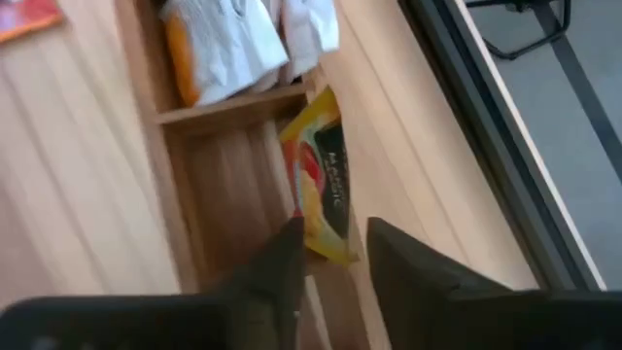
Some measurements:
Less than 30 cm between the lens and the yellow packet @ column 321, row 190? Yes
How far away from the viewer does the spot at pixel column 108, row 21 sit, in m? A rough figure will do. 0.18
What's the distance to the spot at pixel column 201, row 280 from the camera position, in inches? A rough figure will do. 5
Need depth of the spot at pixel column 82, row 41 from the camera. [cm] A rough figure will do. 18
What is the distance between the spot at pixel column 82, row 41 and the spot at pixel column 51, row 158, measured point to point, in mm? 68
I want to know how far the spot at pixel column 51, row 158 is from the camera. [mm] 170
